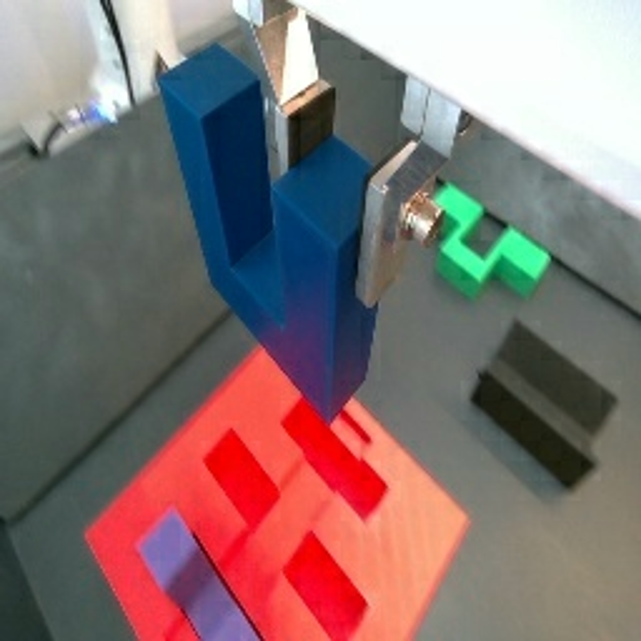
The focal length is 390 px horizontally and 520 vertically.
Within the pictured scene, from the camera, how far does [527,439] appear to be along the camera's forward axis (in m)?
0.413

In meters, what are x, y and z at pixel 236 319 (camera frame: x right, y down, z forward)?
(-0.096, -0.004, 0.496)

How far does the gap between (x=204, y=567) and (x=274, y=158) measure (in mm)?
385

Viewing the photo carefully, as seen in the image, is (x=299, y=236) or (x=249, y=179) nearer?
(x=299, y=236)

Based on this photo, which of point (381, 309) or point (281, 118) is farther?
point (381, 309)

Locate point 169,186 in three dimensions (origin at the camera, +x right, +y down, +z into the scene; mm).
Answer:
(-167, -119, 454)

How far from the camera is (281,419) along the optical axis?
37.6 cm

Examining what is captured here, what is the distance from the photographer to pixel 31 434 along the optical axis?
15.09 inches

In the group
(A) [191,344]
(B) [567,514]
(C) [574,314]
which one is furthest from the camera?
(C) [574,314]

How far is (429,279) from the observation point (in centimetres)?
53.6

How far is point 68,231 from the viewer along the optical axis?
15.72 inches

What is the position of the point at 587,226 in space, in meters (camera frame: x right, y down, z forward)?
(0.375, -0.099, 0.531)

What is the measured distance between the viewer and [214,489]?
0.343 metres

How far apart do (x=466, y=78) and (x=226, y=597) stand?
0.327m

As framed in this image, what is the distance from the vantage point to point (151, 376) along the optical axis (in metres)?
0.446

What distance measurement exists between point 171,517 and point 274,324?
0.506 ft

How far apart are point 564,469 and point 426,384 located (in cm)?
15.0

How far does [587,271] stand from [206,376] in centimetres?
51.4

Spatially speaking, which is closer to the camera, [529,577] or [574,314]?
[529,577]

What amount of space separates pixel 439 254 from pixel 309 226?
0.433m

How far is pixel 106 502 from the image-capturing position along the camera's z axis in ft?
1.276

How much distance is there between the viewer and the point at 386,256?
0.422 ft

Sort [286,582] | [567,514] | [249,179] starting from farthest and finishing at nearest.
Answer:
[567,514] > [286,582] > [249,179]
